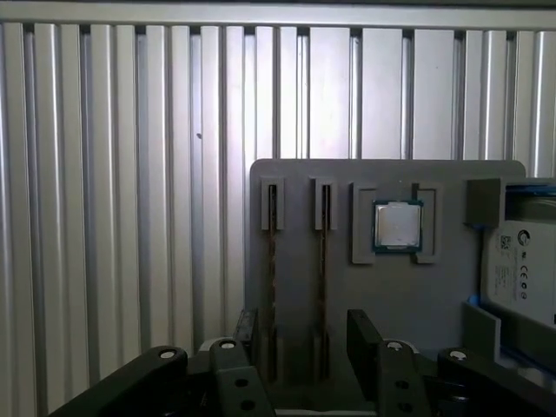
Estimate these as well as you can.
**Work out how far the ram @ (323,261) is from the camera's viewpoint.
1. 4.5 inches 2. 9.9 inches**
2.

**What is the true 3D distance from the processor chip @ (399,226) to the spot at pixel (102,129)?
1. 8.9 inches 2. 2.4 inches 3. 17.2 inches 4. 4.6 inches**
1.

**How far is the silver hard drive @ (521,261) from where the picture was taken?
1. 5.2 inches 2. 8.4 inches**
2.

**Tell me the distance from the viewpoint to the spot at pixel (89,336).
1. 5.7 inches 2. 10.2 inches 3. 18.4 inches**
2.

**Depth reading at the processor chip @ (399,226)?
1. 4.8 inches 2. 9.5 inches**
2.

